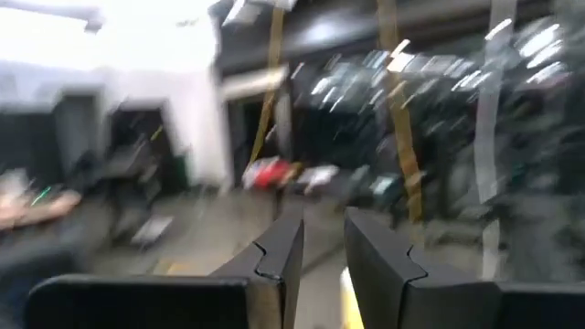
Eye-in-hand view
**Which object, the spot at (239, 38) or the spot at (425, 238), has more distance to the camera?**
the spot at (239, 38)

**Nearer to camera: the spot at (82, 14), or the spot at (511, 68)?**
the spot at (511, 68)

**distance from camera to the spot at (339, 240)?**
approx. 3.27 meters

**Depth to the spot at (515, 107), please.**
approx. 2.83 meters

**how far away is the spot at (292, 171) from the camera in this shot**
approx. 2.97 meters

